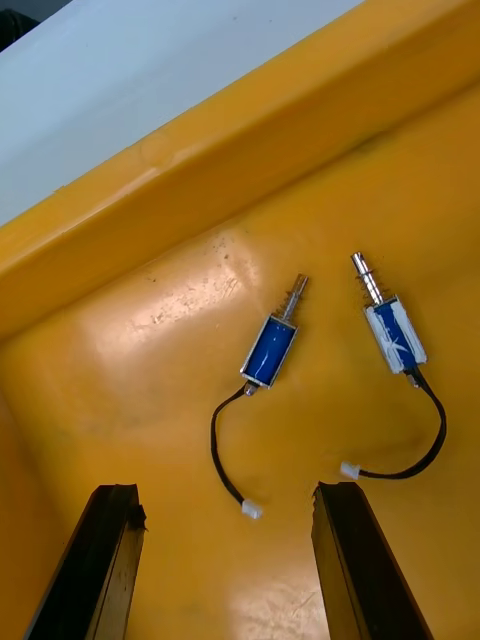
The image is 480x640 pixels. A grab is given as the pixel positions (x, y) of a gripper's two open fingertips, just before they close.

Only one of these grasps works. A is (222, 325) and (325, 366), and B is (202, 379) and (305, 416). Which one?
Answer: A

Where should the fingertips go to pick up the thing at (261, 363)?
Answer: [[244, 309], [319, 344]]

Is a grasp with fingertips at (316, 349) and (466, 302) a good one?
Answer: Yes

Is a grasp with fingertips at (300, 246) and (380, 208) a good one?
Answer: No

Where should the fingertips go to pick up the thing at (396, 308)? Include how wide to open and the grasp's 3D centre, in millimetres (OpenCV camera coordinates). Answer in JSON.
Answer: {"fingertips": [[350, 351], [434, 315]], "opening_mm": 38, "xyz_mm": [70, 10, 170]}

